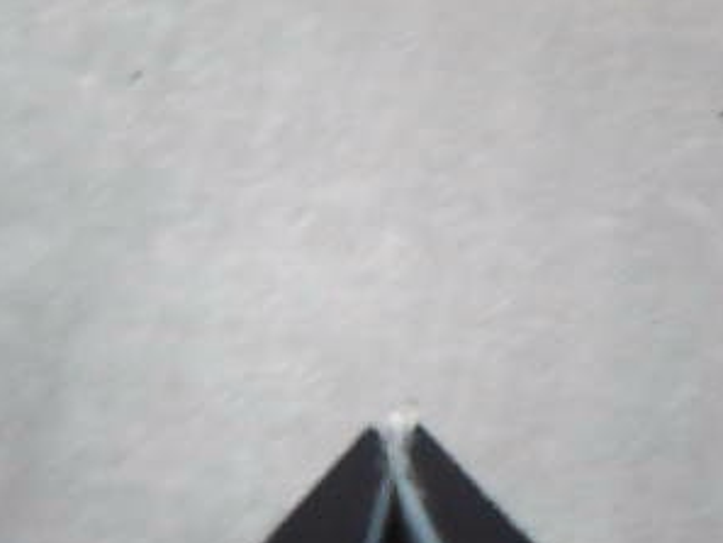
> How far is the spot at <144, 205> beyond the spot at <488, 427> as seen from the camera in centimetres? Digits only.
6.1
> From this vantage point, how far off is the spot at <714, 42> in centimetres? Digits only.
44.1
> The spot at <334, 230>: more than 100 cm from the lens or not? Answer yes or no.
No.
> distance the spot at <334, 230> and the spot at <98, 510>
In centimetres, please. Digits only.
13.4
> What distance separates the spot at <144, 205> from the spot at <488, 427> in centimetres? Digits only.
16.7
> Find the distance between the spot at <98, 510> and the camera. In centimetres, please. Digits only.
39.3
